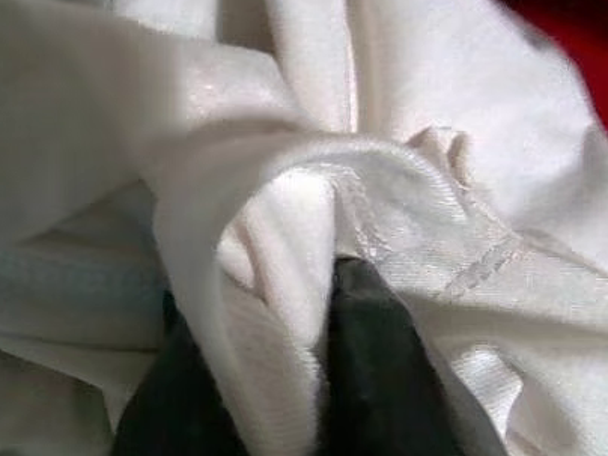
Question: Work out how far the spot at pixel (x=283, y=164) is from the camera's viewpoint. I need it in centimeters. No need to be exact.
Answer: 7 cm.

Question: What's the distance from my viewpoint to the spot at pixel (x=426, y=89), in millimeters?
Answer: 105 mm.

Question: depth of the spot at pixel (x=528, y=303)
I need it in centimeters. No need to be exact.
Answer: 10 cm.

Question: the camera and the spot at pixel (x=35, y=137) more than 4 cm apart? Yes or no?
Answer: Yes.

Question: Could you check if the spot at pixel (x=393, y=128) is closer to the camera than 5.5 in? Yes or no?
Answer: Yes.

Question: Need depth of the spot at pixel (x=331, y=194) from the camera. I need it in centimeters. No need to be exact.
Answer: 8 cm.

